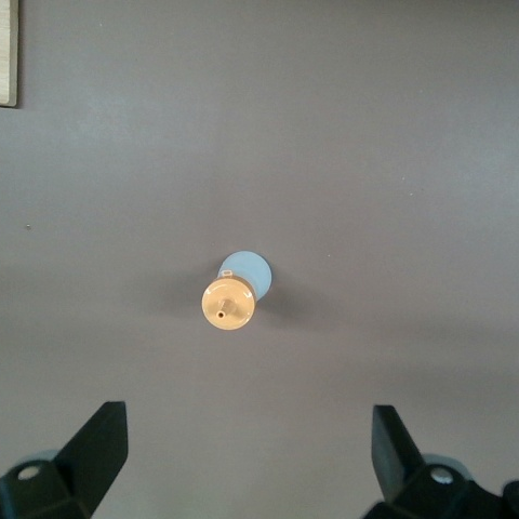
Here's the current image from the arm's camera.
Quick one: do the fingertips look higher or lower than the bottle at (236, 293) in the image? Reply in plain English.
The fingertips are lower in the image.
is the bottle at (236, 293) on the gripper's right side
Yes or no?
No
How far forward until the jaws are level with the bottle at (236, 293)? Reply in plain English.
Ignoring sideways offset, the bottle at (236, 293) is ahead of the fingertips along the gripper's pointing direction by 9.9 in.
